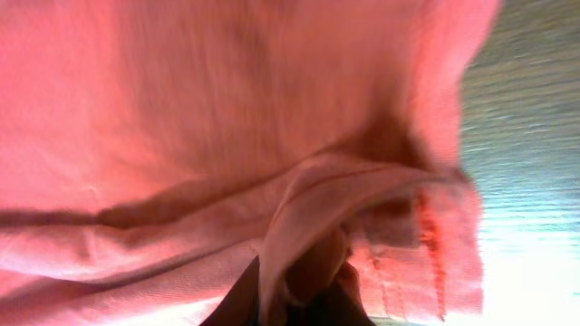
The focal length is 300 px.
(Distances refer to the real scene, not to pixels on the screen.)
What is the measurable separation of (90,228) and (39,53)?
9.6 centimetres

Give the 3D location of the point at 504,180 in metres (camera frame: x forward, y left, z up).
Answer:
(0.098, -0.073, -0.006)

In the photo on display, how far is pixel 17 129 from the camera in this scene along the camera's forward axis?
164mm

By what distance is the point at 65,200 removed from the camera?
16.9 centimetres

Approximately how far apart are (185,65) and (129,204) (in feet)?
0.265

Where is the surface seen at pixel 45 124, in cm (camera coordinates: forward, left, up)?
(15.8, 13.1, 2.0)

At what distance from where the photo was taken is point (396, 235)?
4.25 inches

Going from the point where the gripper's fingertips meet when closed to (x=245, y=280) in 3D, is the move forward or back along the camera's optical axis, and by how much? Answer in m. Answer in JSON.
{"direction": "back", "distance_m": 0.021}

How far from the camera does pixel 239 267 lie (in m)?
0.134

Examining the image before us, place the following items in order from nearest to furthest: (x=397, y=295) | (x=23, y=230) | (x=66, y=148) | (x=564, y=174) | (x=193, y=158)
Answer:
(x=564, y=174) < (x=397, y=295) < (x=193, y=158) < (x=66, y=148) < (x=23, y=230)

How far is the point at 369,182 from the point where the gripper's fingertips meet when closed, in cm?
4.2

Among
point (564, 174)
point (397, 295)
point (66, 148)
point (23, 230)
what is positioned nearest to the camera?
point (564, 174)

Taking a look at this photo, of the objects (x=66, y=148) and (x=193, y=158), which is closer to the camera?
(x=193, y=158)

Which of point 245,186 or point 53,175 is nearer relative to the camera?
point 245,186

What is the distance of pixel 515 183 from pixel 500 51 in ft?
0.142

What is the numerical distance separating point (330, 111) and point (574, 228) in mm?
89

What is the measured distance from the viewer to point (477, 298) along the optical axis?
10.8 cm

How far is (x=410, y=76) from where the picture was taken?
99 mm

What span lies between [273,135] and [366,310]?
0.082 metres

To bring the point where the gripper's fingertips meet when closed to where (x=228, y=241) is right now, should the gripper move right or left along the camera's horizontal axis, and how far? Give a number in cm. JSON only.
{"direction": "left", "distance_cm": 2.7}

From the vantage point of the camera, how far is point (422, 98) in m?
0.100

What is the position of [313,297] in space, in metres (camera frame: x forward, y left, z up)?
(0.069, -0.006, -0.032)

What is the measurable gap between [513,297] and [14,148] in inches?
9.97

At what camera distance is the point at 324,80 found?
0.361 feet

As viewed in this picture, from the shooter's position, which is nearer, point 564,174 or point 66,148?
point 564,174

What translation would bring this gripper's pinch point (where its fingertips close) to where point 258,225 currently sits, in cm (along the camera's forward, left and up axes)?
(3.4, 1.2, 0.7)

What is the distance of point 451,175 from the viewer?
0.102 meters
